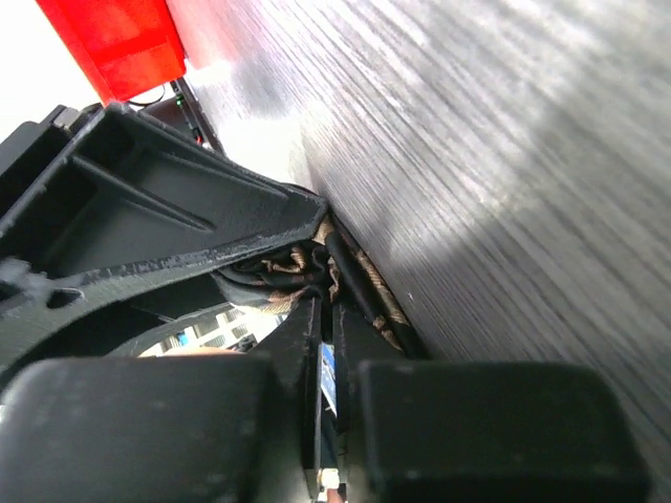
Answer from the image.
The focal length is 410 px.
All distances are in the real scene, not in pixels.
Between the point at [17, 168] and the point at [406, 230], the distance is 13.0 cm.
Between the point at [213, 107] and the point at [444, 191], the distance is 31.8 cm.
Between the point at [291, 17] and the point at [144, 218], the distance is 8.2 cm.
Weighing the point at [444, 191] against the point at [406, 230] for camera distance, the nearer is the point at [444, 191].
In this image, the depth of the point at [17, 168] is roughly 13.3 cm.
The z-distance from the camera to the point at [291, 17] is 9.4 cm.
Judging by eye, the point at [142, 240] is 13.4 cm from the camera.
